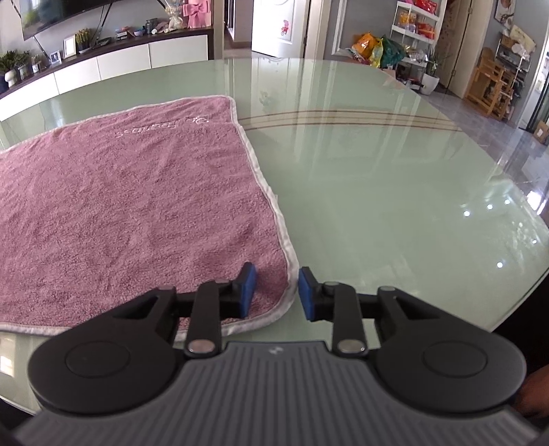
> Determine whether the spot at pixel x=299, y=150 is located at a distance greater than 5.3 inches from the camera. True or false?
true
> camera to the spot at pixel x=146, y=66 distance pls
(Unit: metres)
1.272 metres
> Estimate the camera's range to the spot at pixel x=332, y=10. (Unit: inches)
58.0 inches
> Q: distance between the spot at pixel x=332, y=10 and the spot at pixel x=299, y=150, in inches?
76.9 inches
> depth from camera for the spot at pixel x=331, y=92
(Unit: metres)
0.402 metres
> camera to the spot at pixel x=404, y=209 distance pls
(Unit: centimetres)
22.1 centimetres
